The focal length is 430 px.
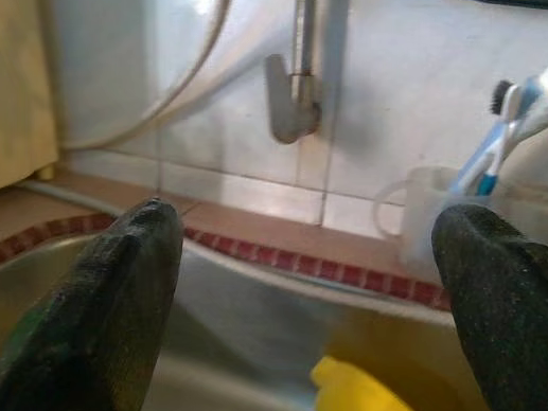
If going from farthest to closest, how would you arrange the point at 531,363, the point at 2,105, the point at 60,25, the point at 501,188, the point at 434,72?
the point at 60,25, the point at 2,105, the point at 434,72, the point at 501,188, the point at 531,363

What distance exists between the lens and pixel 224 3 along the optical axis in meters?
0.320

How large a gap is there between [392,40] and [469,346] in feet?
1.038

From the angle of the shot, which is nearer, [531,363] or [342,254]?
[531,363]

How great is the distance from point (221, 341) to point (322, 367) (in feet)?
0.338

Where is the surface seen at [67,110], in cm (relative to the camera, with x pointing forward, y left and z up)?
(48.4, 23.6, 10.8)

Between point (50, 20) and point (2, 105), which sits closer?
point (2, 105)

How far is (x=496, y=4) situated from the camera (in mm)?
317

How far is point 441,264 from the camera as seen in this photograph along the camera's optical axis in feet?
0.329

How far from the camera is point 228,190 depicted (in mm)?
451

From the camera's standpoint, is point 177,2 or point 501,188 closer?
point 501,188

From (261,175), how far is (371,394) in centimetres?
22.6

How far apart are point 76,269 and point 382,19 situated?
34.3cm

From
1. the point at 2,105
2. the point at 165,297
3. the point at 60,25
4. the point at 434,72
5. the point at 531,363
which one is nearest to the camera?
the point at 531,363

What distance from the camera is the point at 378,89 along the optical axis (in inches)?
14.42

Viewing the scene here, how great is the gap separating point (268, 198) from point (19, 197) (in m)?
0.254

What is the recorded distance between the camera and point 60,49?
46.0cm

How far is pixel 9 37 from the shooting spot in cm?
39.0

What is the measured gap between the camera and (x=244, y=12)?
381mm

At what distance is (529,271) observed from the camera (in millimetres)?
71

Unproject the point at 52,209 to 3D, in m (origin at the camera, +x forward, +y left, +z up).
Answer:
(0.416, 0.217, -0.004)

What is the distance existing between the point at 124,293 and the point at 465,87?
34.6 cm

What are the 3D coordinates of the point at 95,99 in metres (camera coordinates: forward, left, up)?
(0.466, 0.196, 0.117)
